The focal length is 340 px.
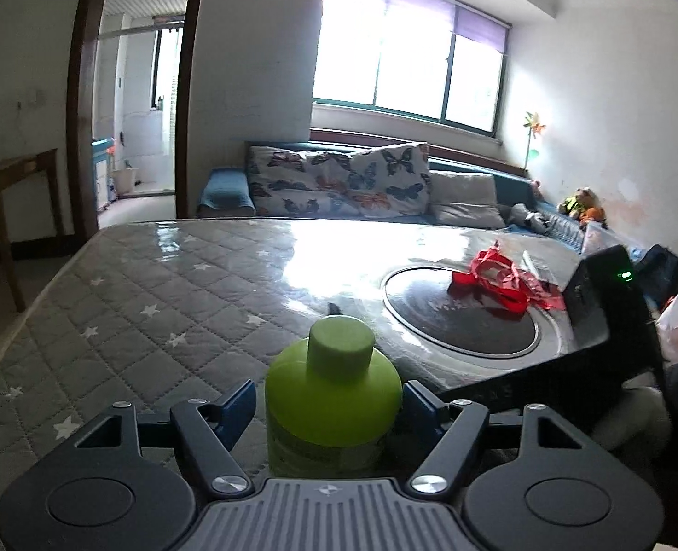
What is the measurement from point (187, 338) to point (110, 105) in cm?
440.0

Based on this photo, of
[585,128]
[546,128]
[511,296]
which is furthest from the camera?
[546,128]

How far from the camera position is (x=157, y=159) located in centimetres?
367.0

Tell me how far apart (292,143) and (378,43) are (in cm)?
154.7

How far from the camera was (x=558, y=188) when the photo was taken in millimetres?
2395

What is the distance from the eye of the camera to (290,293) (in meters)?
0.425

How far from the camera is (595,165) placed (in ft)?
6.549

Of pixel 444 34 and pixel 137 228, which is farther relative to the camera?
pixel 444 34

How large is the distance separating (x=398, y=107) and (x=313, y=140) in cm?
112.4

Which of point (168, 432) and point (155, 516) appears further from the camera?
point (168, 432)

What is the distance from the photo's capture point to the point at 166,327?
12.91 inches

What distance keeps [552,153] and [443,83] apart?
1.213 m

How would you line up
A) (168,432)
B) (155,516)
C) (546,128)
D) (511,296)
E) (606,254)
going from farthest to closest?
(546,128) > (511,296) > (606,254) > (168,432) > (155,516)

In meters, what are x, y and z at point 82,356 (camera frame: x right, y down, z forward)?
(-0.254, 0.075, 0.263)

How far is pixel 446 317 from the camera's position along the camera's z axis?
1.399 feet

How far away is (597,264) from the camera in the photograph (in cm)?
15.8

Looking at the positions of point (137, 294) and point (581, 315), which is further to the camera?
point (137, 294)

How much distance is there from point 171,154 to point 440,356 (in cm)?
409.9

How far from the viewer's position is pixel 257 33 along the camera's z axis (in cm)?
169.2

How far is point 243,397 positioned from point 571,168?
3.019 metres

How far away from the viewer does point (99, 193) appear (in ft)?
8.595

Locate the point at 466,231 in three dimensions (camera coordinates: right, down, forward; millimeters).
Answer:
(315, -113, 809)

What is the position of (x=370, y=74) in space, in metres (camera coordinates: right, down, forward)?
(0.290, -1.805, 2.692)
